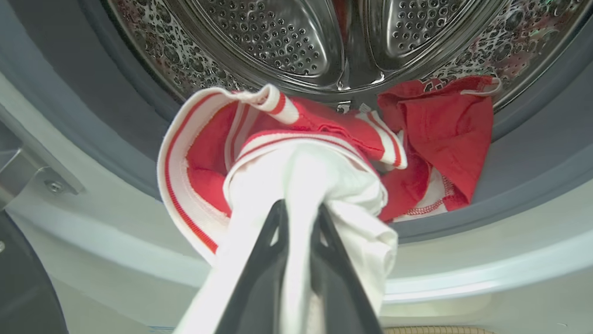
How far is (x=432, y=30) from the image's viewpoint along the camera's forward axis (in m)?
0.39

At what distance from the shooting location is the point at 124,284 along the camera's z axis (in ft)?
0.84

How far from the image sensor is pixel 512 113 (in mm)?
182

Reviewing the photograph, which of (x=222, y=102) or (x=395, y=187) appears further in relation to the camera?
(x=395, y=187)

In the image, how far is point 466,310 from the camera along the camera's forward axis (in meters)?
0.26

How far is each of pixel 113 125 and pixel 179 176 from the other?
0.185 ft

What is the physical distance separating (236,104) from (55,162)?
12.9 cm

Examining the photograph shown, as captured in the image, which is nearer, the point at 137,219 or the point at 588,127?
the point at 588,127

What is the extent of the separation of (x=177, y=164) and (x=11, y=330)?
13.5 centimetres

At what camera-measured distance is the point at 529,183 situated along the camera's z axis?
15.4 centimetres

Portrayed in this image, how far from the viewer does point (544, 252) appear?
0.648 ft

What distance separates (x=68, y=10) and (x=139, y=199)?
112 mm

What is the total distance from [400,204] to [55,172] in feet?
0.72

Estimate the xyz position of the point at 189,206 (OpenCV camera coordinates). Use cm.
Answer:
(-4.9, 1.9, 13.0)

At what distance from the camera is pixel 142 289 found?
0.860ft

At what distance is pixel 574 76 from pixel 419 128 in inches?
3.52

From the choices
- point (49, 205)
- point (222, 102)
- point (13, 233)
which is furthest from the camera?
point (49, 205)

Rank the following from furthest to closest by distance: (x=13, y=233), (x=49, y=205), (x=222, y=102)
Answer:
(x=49, y=205), (x=13, y=233), (x=222, y=102)

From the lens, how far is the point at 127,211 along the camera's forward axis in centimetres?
20.1

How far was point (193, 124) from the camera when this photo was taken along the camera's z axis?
4.87 inches

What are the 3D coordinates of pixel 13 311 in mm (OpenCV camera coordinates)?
(-155, 78, 145)

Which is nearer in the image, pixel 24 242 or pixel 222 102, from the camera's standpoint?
pixel 222 102

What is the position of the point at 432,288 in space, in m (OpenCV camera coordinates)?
(0.118, 0.106, 0.235)
